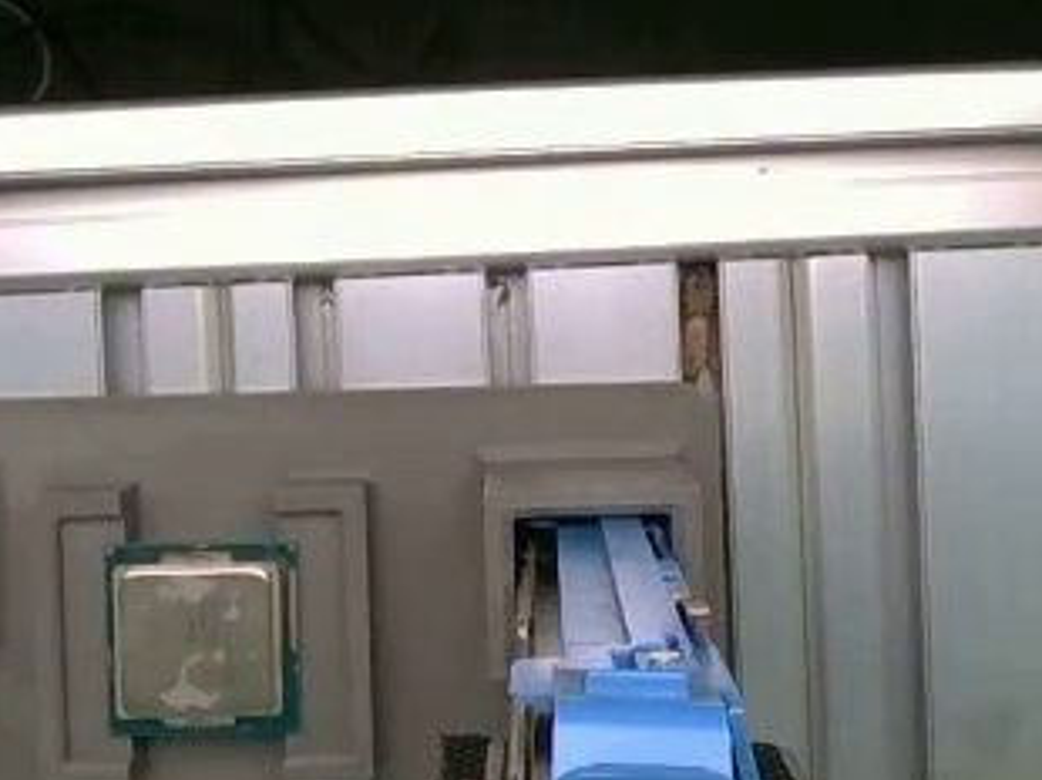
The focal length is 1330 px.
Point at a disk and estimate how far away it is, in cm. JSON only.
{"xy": [643, 748], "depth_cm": 12.5}
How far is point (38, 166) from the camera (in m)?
0.272
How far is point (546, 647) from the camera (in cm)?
17.1
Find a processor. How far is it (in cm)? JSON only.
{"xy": [196, 640], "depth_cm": 25.5}
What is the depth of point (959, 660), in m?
0.279
